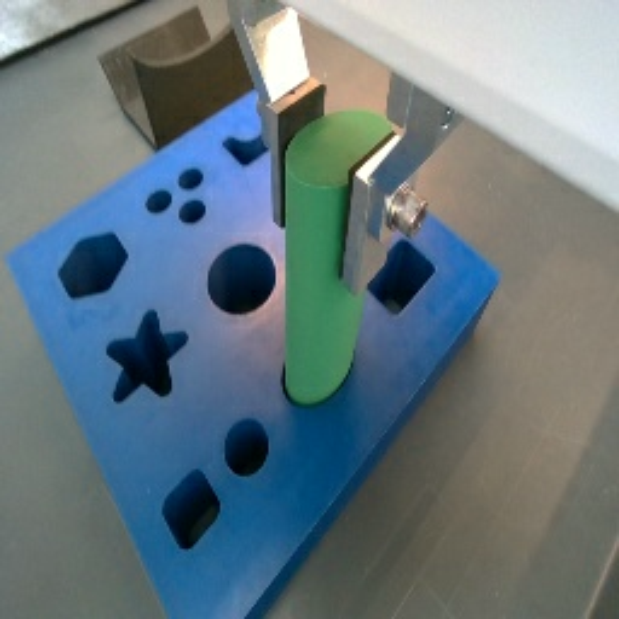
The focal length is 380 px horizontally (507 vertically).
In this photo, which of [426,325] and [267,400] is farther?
[426,325]

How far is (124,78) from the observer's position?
0.39 metres

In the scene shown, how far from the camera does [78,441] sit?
0.24 metres

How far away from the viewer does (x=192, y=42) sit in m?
0.42

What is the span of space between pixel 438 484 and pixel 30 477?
25.4cm

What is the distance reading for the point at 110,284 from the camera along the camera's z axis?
282mm

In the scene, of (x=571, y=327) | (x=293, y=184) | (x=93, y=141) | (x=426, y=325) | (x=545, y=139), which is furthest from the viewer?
(x=93, y=141)

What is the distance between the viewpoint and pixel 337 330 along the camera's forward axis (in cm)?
16.7

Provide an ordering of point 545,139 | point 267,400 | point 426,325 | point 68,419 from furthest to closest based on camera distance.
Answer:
point 68,419 > point 426,325 > point 267,400 > point 545,139

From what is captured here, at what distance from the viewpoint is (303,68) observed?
0.14 meters

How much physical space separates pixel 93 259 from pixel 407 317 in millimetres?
216

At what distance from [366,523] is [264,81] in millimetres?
187

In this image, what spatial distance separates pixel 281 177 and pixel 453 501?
18.1 cm

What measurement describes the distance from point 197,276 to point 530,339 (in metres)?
0.24

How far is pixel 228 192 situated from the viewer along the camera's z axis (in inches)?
10.76

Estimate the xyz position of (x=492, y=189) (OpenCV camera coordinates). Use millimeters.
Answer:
(176, -85, 349)

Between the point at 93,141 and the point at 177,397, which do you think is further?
the point at 93,141

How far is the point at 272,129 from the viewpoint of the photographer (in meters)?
0.13

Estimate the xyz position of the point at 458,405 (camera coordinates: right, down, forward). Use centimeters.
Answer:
(10.6, 4.7, 25.5)

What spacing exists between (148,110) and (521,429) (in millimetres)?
355

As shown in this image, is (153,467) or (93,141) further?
(93,141)

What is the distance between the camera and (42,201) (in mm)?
343

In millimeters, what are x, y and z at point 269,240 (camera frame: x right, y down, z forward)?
(-22, -36, 253)
